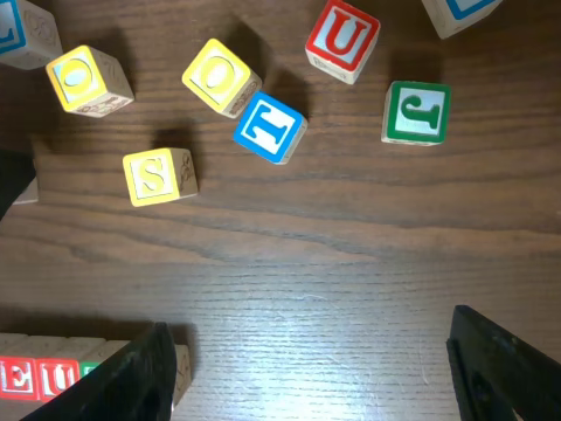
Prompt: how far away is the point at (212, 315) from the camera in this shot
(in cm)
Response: 25.8 cm

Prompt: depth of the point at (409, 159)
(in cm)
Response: 22.4 cm

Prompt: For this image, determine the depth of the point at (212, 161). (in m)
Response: 0.245 m

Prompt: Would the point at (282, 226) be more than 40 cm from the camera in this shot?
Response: no

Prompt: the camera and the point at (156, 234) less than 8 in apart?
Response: no

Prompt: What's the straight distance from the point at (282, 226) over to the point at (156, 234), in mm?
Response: 86 mm

